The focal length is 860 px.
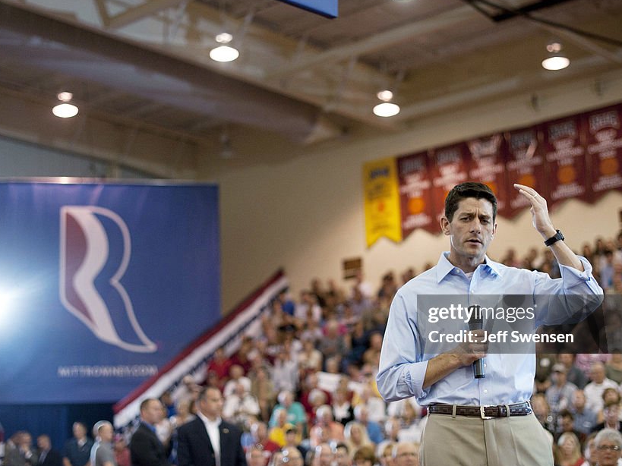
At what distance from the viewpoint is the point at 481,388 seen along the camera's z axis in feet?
9.30

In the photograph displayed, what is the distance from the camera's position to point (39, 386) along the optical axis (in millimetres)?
11808

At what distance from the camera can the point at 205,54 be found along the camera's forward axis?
11.9 meters

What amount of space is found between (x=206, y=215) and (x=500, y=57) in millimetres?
5439

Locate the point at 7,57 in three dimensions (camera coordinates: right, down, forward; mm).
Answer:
(-2600, -1506, 7460)

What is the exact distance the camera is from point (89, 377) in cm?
1225

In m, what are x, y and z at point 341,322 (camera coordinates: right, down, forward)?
(0.50, 1.47, 14.09)

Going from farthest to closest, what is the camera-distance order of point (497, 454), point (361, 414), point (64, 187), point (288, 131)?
point (288, 131) > point (64, 187) > point (361, 414) > point (497, 454)

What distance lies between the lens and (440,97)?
47.6 feet

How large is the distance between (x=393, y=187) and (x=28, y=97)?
8.39 metres

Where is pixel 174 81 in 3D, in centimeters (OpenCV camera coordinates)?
(-201, -223, 1272)

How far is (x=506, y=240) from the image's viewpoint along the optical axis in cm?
1378

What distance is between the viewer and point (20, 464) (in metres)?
5.80

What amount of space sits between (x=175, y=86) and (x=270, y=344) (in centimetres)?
438

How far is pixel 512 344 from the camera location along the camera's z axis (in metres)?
2.94

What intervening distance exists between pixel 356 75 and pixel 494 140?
100 inches

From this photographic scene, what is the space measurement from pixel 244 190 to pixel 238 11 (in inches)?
238

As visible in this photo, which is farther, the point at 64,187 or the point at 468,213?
the point at 64,187

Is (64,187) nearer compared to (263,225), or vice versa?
(64,187)

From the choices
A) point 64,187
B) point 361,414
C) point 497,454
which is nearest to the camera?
point 497,454

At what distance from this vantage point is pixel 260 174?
17.6m

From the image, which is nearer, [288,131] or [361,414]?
[361,414]

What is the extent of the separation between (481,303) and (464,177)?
11.7m
